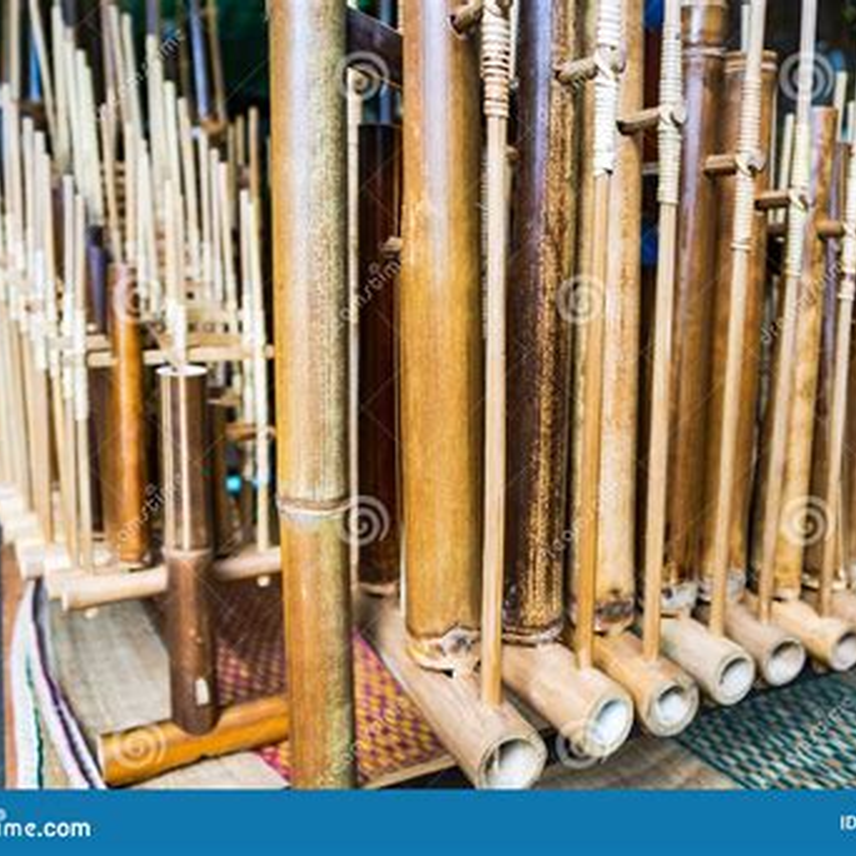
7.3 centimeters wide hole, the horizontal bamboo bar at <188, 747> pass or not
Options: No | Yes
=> Yes
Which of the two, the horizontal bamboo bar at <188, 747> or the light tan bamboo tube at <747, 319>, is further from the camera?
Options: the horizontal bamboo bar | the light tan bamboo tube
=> the horizontal bamboo bar
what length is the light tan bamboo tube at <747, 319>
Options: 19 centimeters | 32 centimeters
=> 32 centimeters
